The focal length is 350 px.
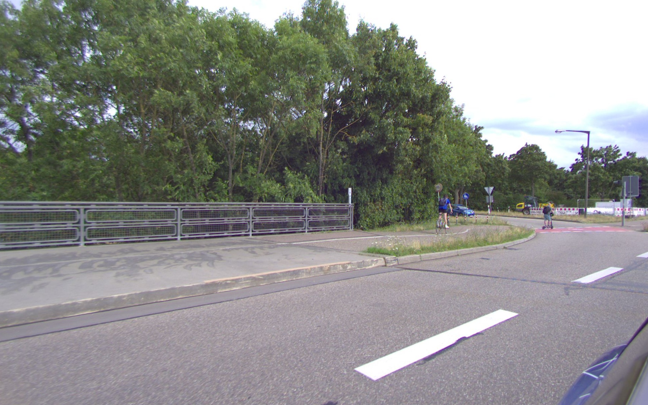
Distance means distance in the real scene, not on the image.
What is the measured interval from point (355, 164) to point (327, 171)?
1.25m

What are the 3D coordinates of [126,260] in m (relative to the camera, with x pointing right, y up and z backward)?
(-3.74, -1.06, -6.48)

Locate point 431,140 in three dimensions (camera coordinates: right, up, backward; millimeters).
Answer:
(5043, 2794, -16365)

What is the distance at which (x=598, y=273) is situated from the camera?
296 inches

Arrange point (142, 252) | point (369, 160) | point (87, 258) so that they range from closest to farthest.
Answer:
point (87, 258), point (142, 252), point (369, 160)

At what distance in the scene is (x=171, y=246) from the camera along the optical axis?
8121 millimetres

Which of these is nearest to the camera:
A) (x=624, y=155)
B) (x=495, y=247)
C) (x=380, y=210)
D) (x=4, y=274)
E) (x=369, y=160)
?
(x=4, y=274)

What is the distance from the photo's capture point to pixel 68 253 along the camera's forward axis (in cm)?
692

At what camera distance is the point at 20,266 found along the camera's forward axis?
18.8 ft

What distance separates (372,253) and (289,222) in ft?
19.1

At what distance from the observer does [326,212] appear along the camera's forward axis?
15.1 m

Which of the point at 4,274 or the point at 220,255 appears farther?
the point at 220,255

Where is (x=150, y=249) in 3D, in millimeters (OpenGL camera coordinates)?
(-3896, -1026, -7708)

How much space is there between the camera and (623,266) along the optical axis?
8544 mm

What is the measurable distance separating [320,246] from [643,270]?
7.57 metres

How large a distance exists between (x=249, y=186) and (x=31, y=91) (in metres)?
5.91

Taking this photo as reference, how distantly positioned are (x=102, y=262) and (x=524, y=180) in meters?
73.1

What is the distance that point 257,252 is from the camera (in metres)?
7.77

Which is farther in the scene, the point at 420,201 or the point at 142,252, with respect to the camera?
the point at 420,201

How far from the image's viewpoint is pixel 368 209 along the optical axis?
1541cm

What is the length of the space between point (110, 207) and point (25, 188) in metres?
1.89

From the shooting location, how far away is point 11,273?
5312 millimetres

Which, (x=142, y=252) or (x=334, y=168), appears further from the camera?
(x=334, y=168)
